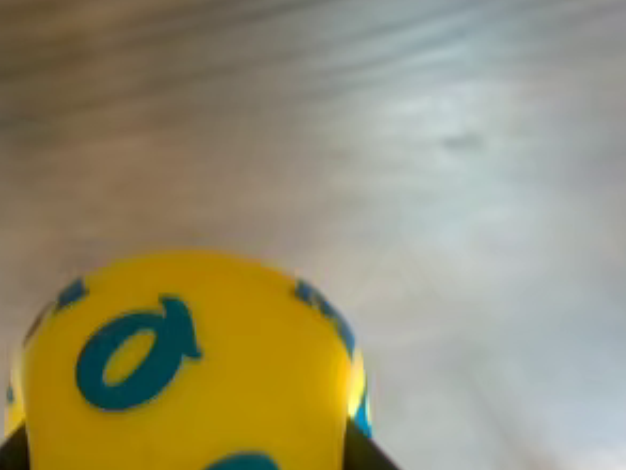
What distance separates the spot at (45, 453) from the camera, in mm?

71 mm.

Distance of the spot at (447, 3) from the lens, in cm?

14.8 cm.

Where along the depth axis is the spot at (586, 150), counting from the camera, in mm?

195 mm.

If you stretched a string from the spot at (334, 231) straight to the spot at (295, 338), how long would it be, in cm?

10.0 cm.

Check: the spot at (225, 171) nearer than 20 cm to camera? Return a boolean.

True

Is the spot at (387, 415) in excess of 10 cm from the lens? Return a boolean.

True

